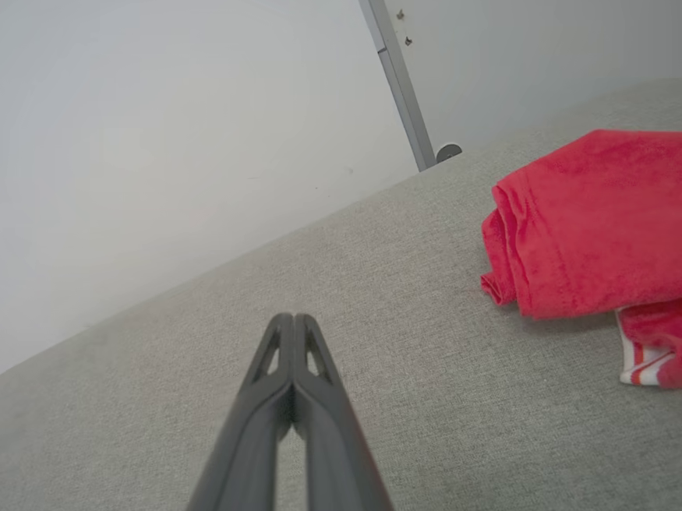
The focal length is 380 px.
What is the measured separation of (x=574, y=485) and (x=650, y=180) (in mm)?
158

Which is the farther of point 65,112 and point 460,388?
point 65,112

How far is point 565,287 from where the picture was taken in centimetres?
20.1

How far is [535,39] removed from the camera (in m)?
0.65

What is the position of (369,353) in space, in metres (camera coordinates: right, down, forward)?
(0.018, 0.063, 0.253)

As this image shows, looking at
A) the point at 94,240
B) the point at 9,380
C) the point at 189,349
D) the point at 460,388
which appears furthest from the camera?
the point at 94,240

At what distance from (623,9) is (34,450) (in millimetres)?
965

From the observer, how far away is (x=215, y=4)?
505mm

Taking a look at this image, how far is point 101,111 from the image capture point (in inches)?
22.15

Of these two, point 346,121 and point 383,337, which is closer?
point 383,337

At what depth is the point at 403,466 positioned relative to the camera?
0.642 feet

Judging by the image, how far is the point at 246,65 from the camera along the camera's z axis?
553mm

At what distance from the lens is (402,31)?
2.059 feet

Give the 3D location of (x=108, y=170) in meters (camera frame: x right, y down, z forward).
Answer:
(-0.397, -0.147, 0.616)

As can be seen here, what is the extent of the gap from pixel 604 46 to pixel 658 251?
0.64 metres

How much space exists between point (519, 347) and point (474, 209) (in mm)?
139

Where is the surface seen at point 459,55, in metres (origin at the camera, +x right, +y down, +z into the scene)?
(0.190, -0.325, 0.655)

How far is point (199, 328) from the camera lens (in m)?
0.35

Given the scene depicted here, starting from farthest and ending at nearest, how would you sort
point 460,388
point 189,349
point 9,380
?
point 9,380
point 189,349
point 460,388

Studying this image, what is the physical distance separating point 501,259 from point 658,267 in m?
0.07

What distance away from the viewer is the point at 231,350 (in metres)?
0.31

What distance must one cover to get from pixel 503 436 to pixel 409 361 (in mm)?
64

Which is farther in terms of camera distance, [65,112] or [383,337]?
[65,112]
